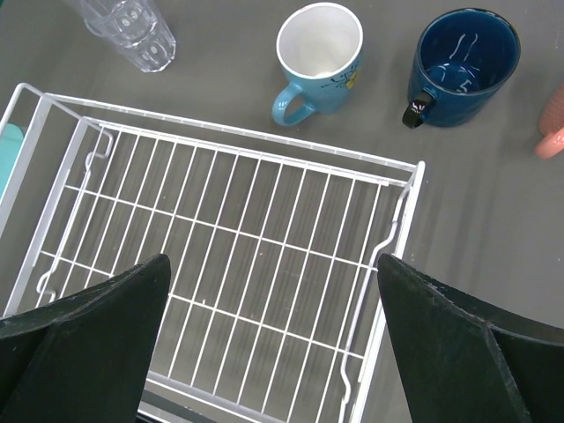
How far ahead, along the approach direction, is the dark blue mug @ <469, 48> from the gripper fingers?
Approx. 28.2 centimeters
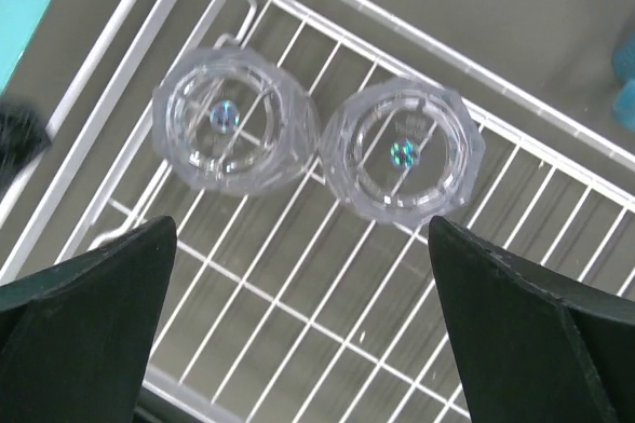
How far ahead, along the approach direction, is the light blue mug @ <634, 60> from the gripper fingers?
Approx. 15.5 centimeters
